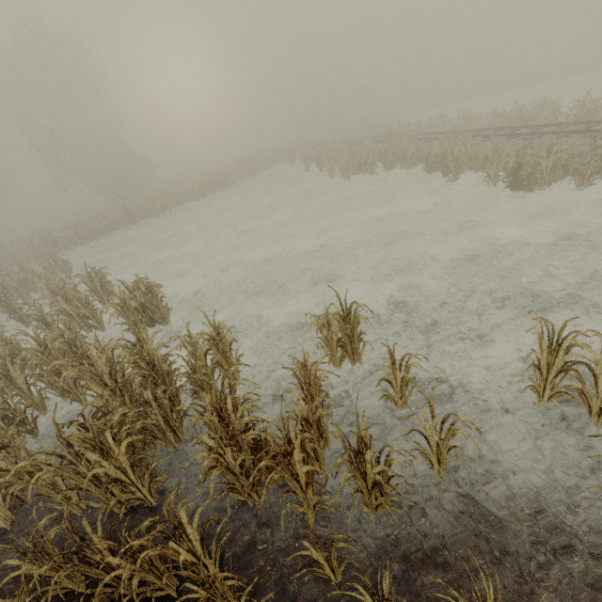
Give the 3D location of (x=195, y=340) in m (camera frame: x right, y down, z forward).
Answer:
(-2.26, 0.85, 6.43)

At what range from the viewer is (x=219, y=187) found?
3216 centimetres

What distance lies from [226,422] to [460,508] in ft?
10.2

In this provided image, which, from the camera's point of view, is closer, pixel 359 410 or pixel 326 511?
pixel 326 511

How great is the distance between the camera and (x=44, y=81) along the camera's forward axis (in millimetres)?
31391

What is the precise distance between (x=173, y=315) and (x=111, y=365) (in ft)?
13.6

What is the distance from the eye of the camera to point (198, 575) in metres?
3.43

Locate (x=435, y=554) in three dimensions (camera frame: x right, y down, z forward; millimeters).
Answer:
(1488, 2814, 3342)

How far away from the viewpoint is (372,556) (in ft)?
11.4

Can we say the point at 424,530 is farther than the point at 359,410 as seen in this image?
No

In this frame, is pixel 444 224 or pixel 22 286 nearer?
pixel 444 224

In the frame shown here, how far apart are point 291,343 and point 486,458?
4411 mm

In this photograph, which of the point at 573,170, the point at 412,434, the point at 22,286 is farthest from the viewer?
the point at 22,286

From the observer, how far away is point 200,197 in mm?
31156

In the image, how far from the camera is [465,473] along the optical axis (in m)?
3.96

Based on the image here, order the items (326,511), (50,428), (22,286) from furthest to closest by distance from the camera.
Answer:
(22,286), (50,428), (326,511)

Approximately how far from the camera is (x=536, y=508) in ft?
11.4

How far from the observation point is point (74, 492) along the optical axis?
4.76 meters

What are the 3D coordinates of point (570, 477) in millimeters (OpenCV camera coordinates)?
(3268, 2139, 3650)

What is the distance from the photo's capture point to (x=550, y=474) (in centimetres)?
372

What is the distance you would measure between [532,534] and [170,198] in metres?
33.3

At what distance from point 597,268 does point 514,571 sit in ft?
22.7
